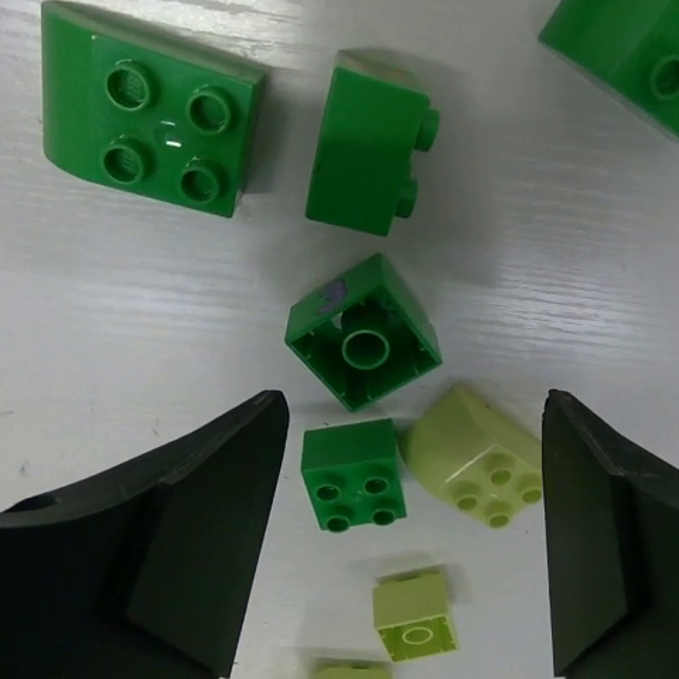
> To swap the places of the lime brick at (466, 451) and the dark green lego at (149, 109), which way in the image must the dark green lego at (149, 109) move, right or left?
right
> Is pulling the dark green lego at (149, 109) to the right in the photo a way to move it away from the lime brick at (466, 451)?
no
> Which is nearer to bumping into the top border of the picture: the dark green lego at (149, 109) or the lime brick at (466, 451)?
the dark green lego
> If the robot collected items in top-down order as shown in the photo, which of the lime brick at (466, 451) or the dark green lego at (149, 109) would be collected earlier?
the dark green lego
> If a robot cleared objects in order of distance from the camera, farthest first, would the lime brick at (466, 451) be cleared before the dark green lego at (149, 109)?
yes
